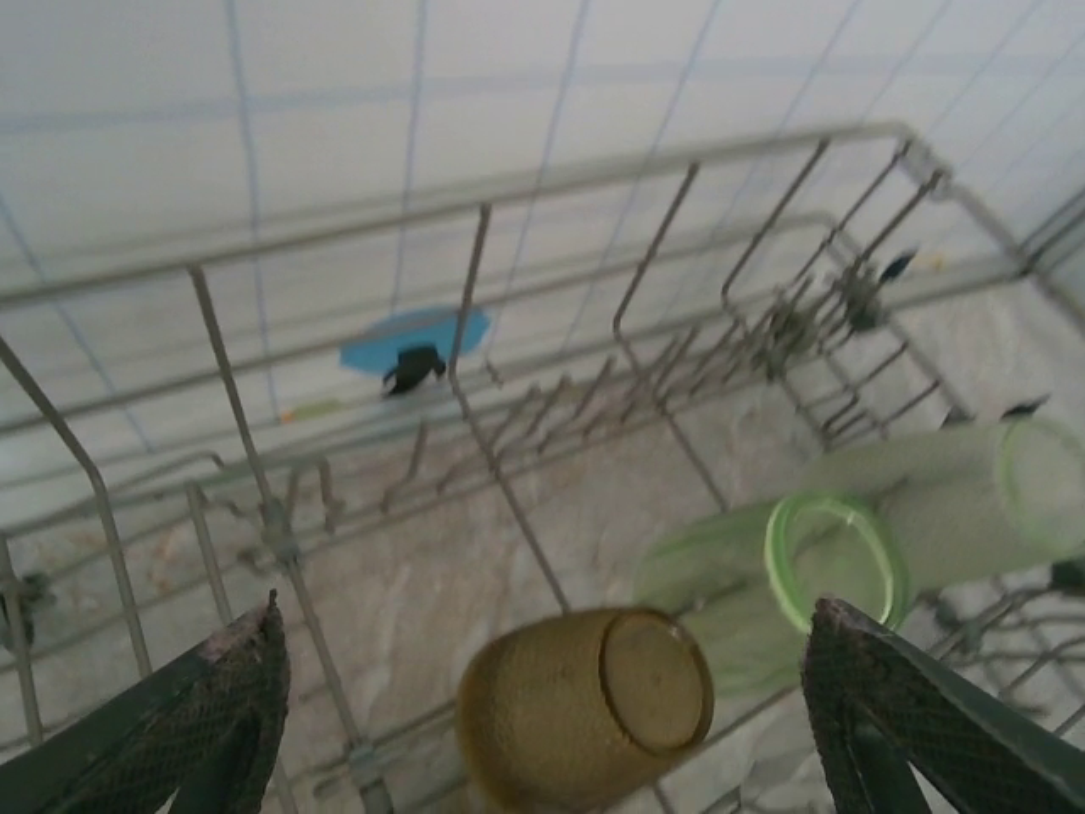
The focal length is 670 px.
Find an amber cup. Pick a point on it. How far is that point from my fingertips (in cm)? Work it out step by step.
Where the fingertips would meet: pixel (549, 639), depth ~ 9.6 cm
Amber cup: pixel (577, 711), depth ~ 20.8 cm
Ahead = object depth - fingertip depth = 20.8 - 9.6 = 11.2 cm
Right of the fingertips ~ 1.0 cm
Down from the fingertips ~ 6.2 cm
Straight-line distance = sqrt(ahead**2 + right**2 + down**2) = sqrt(11.2**2 + 1.0**2 + 6.2**2) = 12.8 cm
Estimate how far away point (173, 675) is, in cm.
7.1
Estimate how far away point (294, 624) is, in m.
0.321
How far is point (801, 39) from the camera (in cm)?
30.5
